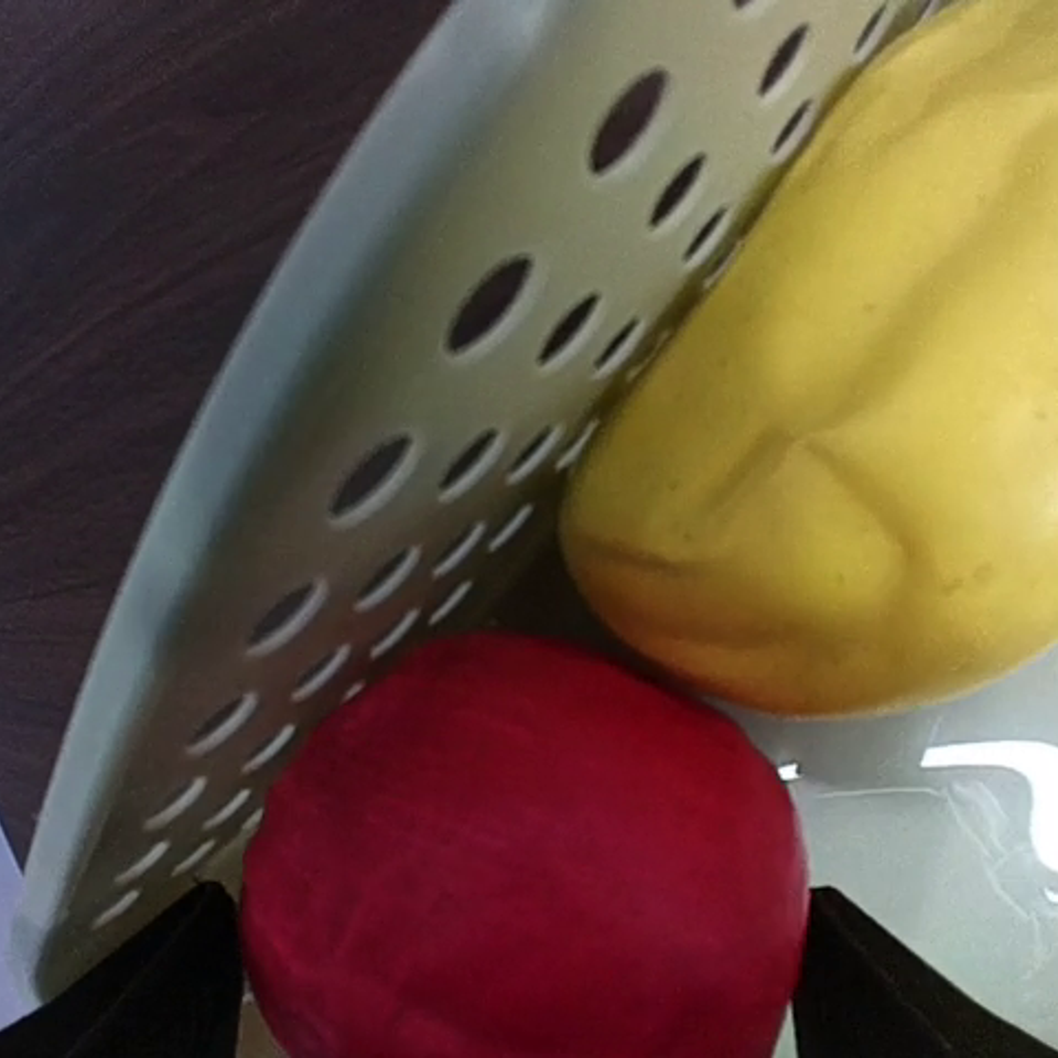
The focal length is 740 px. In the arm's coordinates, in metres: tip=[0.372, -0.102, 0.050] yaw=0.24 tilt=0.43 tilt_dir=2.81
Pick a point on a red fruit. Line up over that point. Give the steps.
Red fruit: at (525, 854)
Where the gripper would land: (593, 804)
Gap right in the picture ≈ 0.008 m (as if seen from straight overhead; perspective puts the point's pixel left of the landing spot)
Gap up in the picture ≈ 0.030 m (as if seen from straight overhead; perspective puts the point's pixel below the landing spot)
Picture right, in the arm's axes = (cos(yaw), sin(yaw)) = (cos(0.24), sin(0.24)) = (0.971, 0.238)
Picture up, in the arm's axes = (-sin(yaw), cos(yaw)) = (-0.238, 0.971)
Move = gap right × picture right + gap up × picture up = 0.008 × (0.971, 0.238) + 0.030 × (-0.238, 0.971) = (0.001, 0.031) m
Goal = tip + move = (0.372, -0.102) + (0.001, 0.031) = (0.373, -0.071) m
Distance to move = √(0.001² + 0.031²) = 0.031 m
Lined up to begin with (within 0.02 m)? 0.031 ≥ 0.02, so no
